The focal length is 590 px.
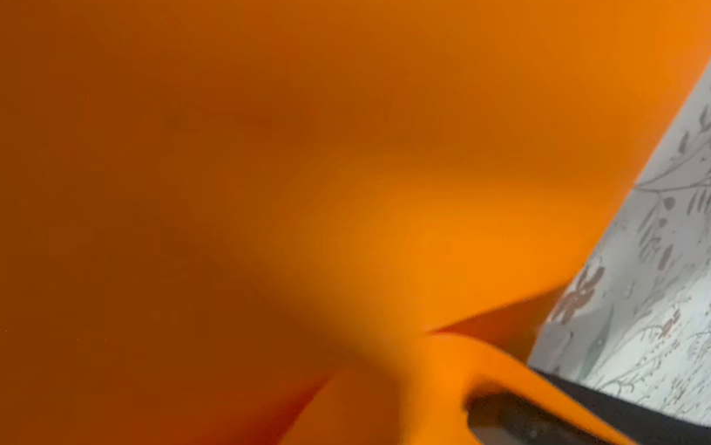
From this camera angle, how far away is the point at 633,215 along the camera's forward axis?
0.127 m

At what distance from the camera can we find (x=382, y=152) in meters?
0.066

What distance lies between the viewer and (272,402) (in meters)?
0.080

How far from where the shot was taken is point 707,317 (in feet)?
0.828

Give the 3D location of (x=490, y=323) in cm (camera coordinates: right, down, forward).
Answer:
(2.5, 1.7, 10.7)

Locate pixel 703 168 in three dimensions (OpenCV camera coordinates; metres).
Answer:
(0.090, -0.013, 0.141)

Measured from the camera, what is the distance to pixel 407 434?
104 mm

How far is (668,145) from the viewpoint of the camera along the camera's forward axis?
0.386ft

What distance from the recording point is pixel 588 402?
0.104 meters

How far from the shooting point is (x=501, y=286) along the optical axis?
0.102m

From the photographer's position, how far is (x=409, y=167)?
2.74 inches
